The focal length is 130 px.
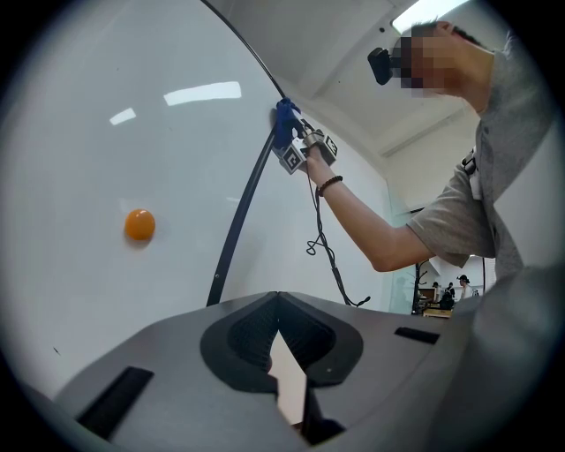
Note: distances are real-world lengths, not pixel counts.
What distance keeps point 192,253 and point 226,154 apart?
505mm

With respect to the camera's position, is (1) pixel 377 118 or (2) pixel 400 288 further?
(1) pixel 377 118

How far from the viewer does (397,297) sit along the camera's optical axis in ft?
3.46

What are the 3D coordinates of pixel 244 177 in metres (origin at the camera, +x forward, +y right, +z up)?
(0.623, -0.188, 0.246)

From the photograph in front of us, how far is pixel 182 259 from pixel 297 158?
1.758ft

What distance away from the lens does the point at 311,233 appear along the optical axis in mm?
731

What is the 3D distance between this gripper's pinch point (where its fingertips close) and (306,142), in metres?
0.32

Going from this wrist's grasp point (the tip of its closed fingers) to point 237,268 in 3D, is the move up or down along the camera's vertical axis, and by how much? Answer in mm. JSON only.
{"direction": "down", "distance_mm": 125}

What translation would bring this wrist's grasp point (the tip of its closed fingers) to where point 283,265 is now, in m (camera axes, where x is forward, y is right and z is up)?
(0.512, 0.000, -0.133)

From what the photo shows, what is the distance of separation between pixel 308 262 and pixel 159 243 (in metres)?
0.69

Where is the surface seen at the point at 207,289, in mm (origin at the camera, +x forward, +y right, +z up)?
(460, -298, -249)

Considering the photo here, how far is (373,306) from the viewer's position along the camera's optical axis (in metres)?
0.89

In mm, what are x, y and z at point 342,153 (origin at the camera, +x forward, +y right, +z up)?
(1181, 607, 745)

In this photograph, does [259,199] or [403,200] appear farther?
[403,200]

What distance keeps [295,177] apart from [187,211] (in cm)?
59.9

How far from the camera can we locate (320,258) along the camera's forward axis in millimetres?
723

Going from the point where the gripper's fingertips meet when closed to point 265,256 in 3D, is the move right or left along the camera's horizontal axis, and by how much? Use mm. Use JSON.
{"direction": "left", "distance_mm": 84}

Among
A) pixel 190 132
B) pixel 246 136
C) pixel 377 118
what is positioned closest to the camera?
pixel 190 132

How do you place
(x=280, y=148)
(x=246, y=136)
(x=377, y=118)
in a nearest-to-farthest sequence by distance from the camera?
1. (x=280, y=148)
2. (x=246, y=136)
3. (x=377, y=118)

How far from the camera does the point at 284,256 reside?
0.63 m

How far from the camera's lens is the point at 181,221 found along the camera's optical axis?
0.47 meters

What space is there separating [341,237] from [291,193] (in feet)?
1.42

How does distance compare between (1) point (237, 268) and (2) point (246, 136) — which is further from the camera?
(2) point (246, 136)

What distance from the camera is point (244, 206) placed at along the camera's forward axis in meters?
0.23

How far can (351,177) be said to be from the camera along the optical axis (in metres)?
1.14

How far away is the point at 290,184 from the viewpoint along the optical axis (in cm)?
74.1

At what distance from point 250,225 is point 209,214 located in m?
0.18
